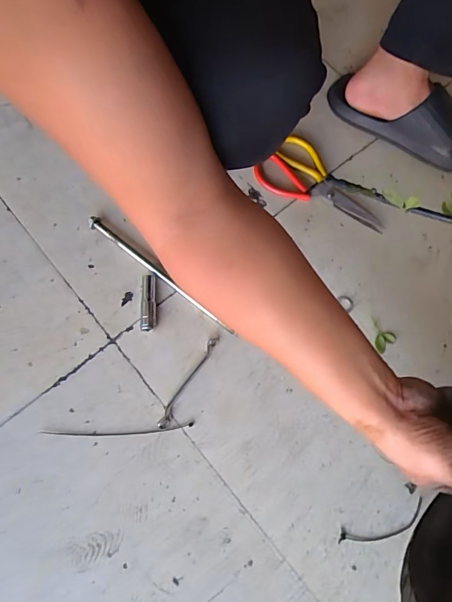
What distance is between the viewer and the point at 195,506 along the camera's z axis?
49.7 centimetres

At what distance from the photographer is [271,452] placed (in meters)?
0.52

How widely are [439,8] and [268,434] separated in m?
0.62

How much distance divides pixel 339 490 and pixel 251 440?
5.04 inches

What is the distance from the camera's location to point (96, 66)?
0.23m

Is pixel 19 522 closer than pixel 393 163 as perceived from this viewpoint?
Yes

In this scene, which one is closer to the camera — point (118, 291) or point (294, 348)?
point (294, 348)

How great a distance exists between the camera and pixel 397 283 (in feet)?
1.98

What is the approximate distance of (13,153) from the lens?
640 mm

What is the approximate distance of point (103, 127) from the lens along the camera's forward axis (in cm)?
24.9

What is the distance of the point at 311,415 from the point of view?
0.54 meters

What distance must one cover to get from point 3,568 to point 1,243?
42.3 cm

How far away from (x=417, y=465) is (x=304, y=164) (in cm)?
48.8

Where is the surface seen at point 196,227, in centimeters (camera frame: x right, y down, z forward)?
(-2.3, -5.7, 31.1)

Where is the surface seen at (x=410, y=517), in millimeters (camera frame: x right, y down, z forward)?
(232, 273, 503)

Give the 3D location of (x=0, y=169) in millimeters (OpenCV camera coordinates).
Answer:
(-355, -208, 630)

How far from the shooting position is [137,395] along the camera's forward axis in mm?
535

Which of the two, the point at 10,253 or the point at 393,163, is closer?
the point at 10,253

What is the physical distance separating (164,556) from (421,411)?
0.35m

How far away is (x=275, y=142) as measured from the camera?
0.34 m

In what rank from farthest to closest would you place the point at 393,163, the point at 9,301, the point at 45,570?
the point at 393,163 → the point at 9,301 → the point at 45,570

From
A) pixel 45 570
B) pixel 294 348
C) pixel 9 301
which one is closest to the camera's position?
pixel 294 348

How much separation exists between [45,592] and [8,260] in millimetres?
427
